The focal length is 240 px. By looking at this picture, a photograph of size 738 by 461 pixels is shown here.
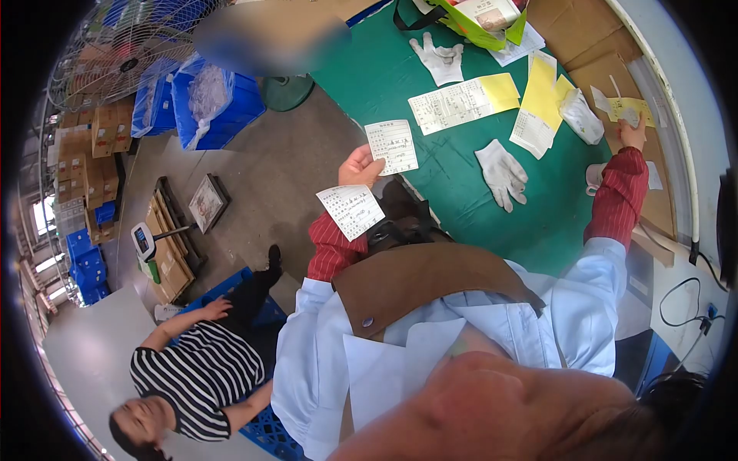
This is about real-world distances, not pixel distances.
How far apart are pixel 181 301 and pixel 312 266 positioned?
8.973ft

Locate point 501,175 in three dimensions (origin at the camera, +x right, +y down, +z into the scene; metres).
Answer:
(0.301, -0.135, 0.495)

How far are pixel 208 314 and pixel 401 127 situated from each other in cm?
97.7

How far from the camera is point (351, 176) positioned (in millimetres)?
349

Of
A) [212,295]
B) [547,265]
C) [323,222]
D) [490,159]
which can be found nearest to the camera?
[323,222]

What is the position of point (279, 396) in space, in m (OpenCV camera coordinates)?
(-0.093, 0.160, 0.173)

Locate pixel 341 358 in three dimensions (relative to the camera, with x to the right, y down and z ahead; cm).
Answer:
(-3.1, 11.7, 19.4)

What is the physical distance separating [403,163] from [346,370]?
0.316 m

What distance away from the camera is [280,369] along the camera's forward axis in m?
0.199

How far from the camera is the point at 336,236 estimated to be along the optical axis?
0.343m

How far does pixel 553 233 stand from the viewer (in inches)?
20.87

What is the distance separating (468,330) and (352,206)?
236 millimetres

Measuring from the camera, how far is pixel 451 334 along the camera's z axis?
183 millimetres

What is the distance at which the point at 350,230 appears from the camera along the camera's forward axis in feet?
1.152

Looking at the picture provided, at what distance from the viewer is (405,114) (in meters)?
0.508

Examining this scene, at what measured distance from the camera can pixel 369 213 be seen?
36.0 centimetres

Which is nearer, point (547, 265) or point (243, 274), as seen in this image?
point (547, 265)

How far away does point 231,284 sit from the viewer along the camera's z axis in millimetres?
1426

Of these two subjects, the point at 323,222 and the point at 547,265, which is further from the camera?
the point at 547,265

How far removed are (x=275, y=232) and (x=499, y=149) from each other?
149.0 cm

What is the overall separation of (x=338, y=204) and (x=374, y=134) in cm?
12.9

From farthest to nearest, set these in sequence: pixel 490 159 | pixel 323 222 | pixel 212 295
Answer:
pixel 212 295 > pixel 490 159 > pixel 323 222
